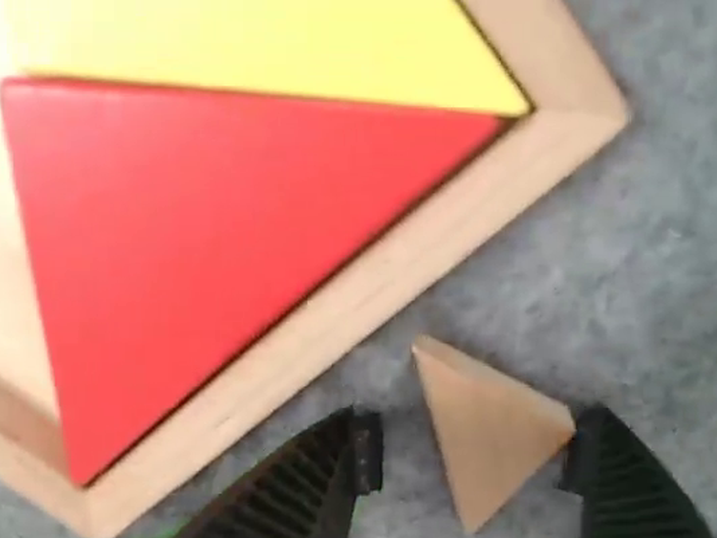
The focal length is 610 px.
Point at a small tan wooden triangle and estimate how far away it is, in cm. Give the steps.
Location: (500, 428)
Endpoints: (437, 436), (560, 403)
Apparent span = sqrt((560 - 437)^2 + (436 - 403)^2) = 127 px
Actual span ≈ 2.4 cm
Depth = focal length * actual span / apparent span = 610 * 2.4 / 127 = 11.5 cm
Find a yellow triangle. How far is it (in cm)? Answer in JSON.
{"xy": [404, 52], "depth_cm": 8.2}
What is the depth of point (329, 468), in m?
0.10
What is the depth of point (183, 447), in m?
0.11
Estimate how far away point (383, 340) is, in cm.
11.0
